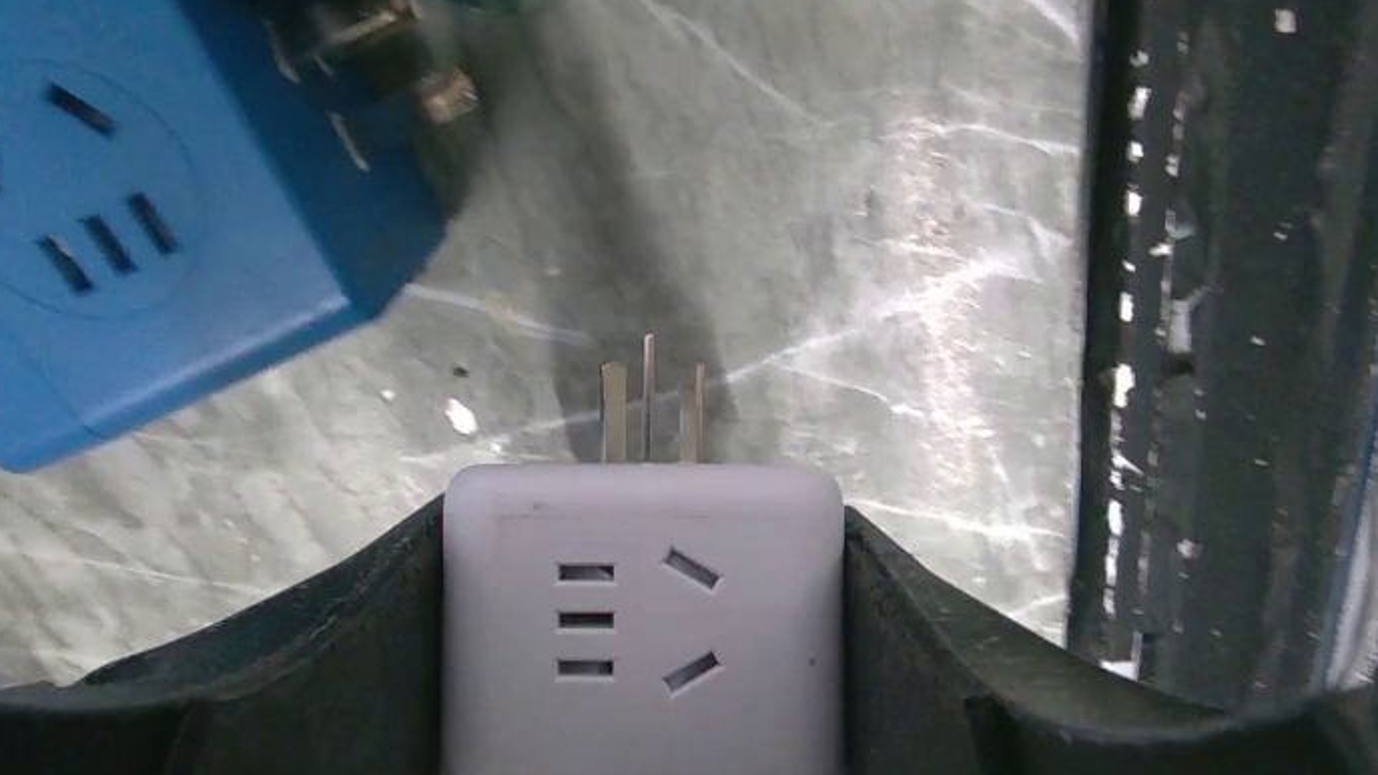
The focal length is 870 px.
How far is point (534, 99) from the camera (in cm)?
16.0
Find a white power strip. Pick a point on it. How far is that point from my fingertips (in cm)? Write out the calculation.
Where the fingertips would meet: at (656, 516), depth ≈ 14.9 cm
White power strip: at (642, 575), depth ≈ 12.0 cm
Forward = object depth - fingertip depth = 12.0 - 14.9 = -2.9 cm
Right of the fingertips ≈ -0.1 cm
Down from the fingertips ≈ 0.5 cm
Straight-line distance = √(forward² + right² + down²) = √((-2.9)² + (-0.1)² + 0.5²) = 2.9 cm
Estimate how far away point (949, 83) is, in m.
0.16
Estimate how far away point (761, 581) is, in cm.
12.0
